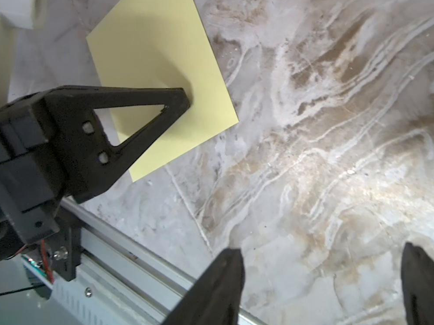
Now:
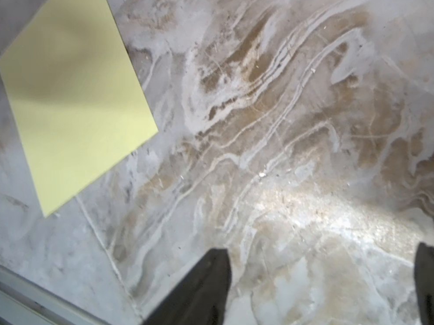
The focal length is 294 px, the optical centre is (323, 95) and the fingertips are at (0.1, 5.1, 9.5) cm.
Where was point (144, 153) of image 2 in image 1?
[232, 139]
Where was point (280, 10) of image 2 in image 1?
[378, 13]
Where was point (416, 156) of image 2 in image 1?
out of view
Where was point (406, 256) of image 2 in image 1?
out of view
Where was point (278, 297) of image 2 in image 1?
[360, 283]
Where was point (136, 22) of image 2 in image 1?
[225, 14]
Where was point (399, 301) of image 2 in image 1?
out of view
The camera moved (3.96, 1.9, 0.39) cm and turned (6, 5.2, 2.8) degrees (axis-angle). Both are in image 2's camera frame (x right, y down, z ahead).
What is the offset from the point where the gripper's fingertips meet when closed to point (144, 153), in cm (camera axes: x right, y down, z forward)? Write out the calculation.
Same point in image 1: (232, 139)
Lens distortion: small
Without the rotation = (232, 139) rotated by (-6, -5.2, -2.8) degrees = (203, 179)
Parallax in x = 203 - 144 = 59 px
Pixels from centre = 203 - 323 = -120 px
Depth = (focal length × move right - pixels from centre × move ahead) / parallax = (294 × 3.96 - (-120) × 0.39) / 59 = (1164.24 - (-46.8)) / 59 = 1211.04 / 59 = 20.5 cm
Right of the camera ≈ -12.5 cm
Down from the camera ≈ 3.8 cm
From the fingertips = (right, down, depth) - fingertips = (-12.5, 3.8, 20.5) - (0.1, 5.1, 9.5) = (-12.6, -1.3, 11.0) cm
Between the fingers? no
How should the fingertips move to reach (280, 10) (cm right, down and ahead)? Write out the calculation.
Same point in image 1: (378, 13)
Lens distortion: small
Without the rotation = (378, 13) rotated by (-6, -5.2, -2.8) degrees = (347, 44)
Parallax in x = 347 - 280 = 67 px
Pixels from centre = 347 - 323 = 24 px
Depth = (focal length × move right - pixels from centre × move ahead) / parallax = (294 × 3.96 - 24 × 0.39) / 67 = (1164.24 - 9.36) / 67 = 1154.88 / 67 = 17.2 cm
Right of the camera ≈ -2.5 cm
Down from the camera ≈ -4.6 cm
From the fingertips = (right, down, depth) - fingertips = (-2.5, -4.6, 17.2) - (0.1, 5.1, 9.5) = (-2.6, -9.7, 7.7) cm
Between the fingers? no
